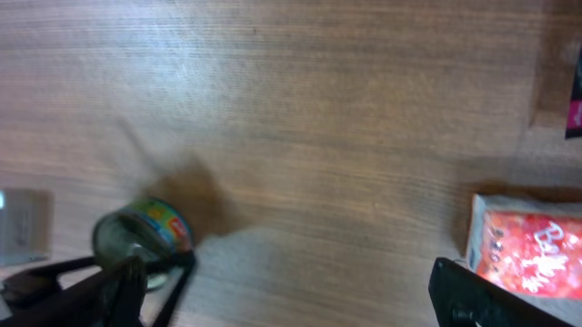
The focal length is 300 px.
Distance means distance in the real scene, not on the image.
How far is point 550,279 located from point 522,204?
41 millimetres

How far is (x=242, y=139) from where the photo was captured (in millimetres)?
216

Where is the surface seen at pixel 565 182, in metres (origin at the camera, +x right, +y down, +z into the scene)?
(0.165, 0.012, 0.174)

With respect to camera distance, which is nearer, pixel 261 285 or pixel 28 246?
pixel 28 246

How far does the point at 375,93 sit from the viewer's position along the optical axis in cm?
18.6

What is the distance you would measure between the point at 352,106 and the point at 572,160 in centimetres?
13.0

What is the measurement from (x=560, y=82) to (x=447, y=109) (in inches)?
2.25

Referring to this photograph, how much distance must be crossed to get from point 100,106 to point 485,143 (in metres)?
0.281

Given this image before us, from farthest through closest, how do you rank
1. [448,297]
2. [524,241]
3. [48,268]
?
[48,268], [524,241], [448,297]

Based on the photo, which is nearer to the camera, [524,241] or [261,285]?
[524,241]

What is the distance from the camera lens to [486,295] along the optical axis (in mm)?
69

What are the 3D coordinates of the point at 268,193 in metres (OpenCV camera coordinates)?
(-0.015, 0.024, 0.224)

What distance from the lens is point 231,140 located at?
0.717 ft

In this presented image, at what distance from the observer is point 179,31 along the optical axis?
8.04 inches

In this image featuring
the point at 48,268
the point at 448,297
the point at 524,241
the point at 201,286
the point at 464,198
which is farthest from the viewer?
the point at 201,286

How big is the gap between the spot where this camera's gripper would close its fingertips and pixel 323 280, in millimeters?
154

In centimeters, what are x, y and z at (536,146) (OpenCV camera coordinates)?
(14.7, -0.9, 17.3)

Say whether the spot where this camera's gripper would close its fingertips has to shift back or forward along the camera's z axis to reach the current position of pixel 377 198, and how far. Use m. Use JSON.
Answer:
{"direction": "forward", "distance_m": 0.110}

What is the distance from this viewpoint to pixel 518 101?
0.553 ft

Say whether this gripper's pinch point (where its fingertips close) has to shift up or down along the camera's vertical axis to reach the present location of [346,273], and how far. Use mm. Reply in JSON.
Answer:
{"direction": "down", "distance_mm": 51}

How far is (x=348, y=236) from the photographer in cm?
21.8

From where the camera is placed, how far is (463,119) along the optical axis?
178 millimetres

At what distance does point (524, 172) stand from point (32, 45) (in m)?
0.370

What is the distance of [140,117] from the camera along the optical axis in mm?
232

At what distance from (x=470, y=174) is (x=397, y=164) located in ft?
0.146

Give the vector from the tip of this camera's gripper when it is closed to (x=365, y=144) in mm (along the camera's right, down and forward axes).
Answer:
(51, -47, 102)

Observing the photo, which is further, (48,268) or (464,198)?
(48,268)
